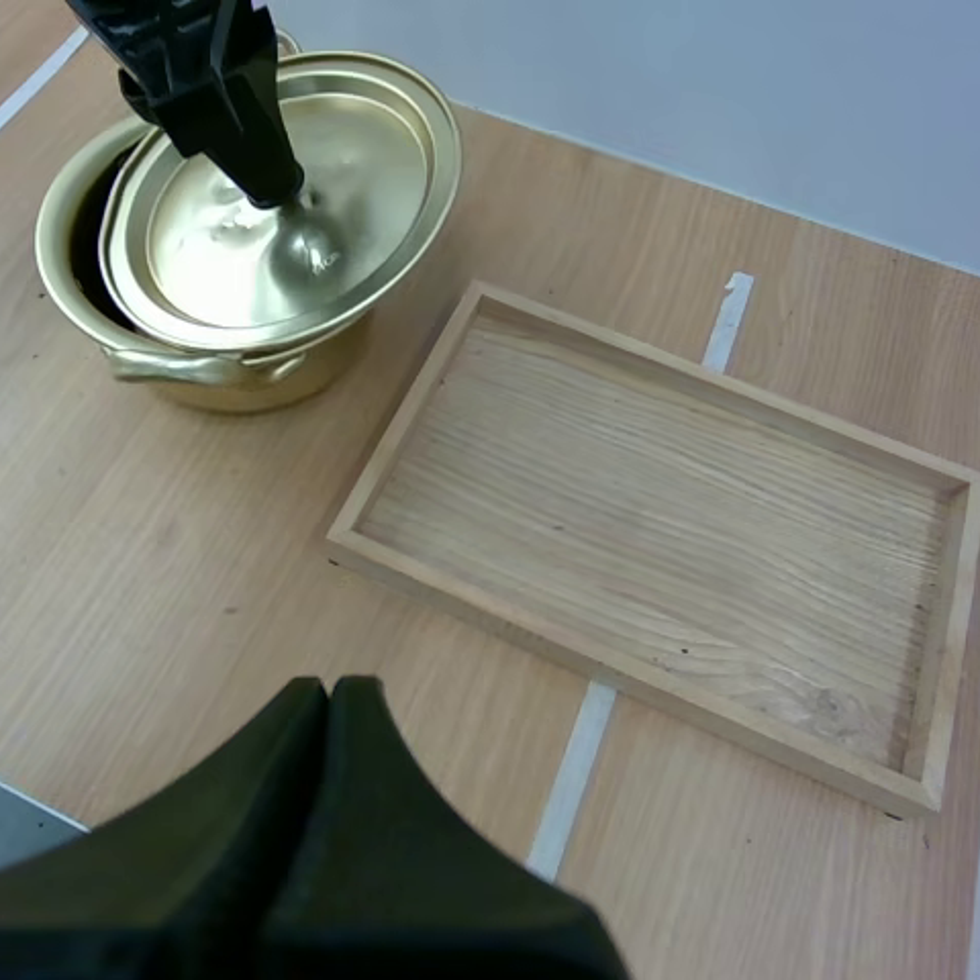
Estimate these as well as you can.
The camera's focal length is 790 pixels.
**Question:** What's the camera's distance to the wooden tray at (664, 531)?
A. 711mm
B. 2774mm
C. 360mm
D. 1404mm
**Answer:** C

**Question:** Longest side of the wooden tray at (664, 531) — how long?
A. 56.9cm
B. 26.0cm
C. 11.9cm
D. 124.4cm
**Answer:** B

